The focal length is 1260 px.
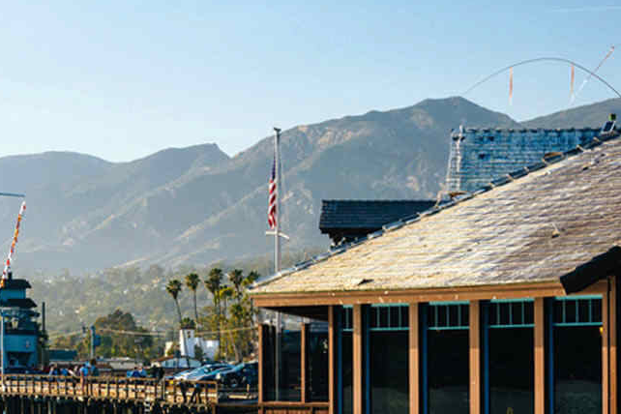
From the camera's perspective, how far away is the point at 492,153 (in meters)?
31.1

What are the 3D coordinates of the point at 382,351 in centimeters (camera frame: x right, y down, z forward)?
(108, 217, 1889)

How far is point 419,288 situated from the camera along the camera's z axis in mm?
17420

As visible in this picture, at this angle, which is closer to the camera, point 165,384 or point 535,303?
point 535,303

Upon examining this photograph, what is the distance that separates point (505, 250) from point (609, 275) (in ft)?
6.29

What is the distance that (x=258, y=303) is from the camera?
20.6m

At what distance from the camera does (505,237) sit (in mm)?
18760

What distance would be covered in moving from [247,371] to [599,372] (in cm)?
5833

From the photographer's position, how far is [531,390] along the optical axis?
1725 centimetres

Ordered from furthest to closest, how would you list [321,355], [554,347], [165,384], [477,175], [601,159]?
[165,384]
[321,355]
[477,175]
[601,159]
[554,347]

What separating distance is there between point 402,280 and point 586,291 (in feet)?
8.57

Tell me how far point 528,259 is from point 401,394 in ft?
9.85

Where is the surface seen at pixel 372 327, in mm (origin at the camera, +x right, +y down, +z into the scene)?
(942, 1822, 19049)

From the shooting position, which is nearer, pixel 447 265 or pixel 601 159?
pixel 447 265

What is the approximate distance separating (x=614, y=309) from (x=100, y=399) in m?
51.7

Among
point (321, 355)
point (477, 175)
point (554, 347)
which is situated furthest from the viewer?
point (321, 355)

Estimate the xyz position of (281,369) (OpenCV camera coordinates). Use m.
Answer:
(-0.94, 5.35, 41.41)

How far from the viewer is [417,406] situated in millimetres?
18278

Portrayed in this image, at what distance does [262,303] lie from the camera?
2018cm

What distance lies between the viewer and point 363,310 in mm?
19058

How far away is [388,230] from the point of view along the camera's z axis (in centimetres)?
2146

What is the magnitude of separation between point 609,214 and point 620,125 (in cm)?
591
